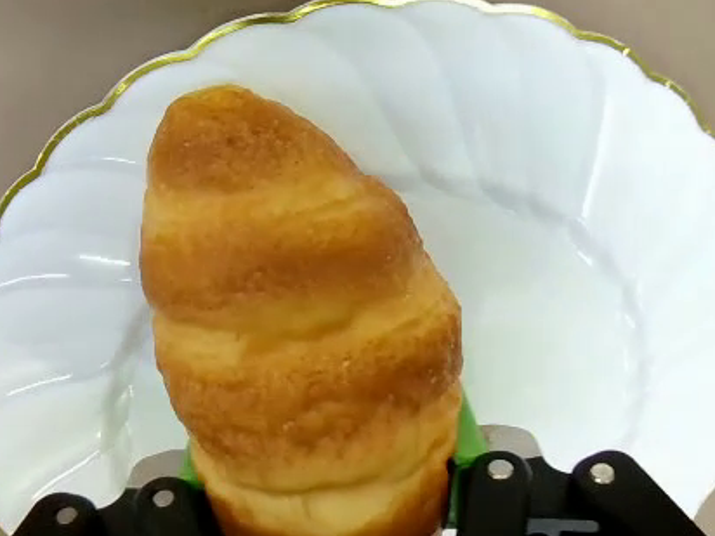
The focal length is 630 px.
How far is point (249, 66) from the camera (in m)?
0.115
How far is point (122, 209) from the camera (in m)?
0.124
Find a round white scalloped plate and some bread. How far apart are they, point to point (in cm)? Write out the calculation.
Round white scalloped plate: pixel (594, 236), depth ~ 13.1 cm
Bread: pixel (299, 340), depth ~ 9.7 cm
Difference across the image ~ 7.0 cm
Depth difference = 13.1 - 9.7 = 3.4 cm
Straight-line distance = sqrt(difference across the image**2 + depth difference**2) = sqrt(7.0**2 + 3.4**2) = 7.8 cm
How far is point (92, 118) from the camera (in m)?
0.118
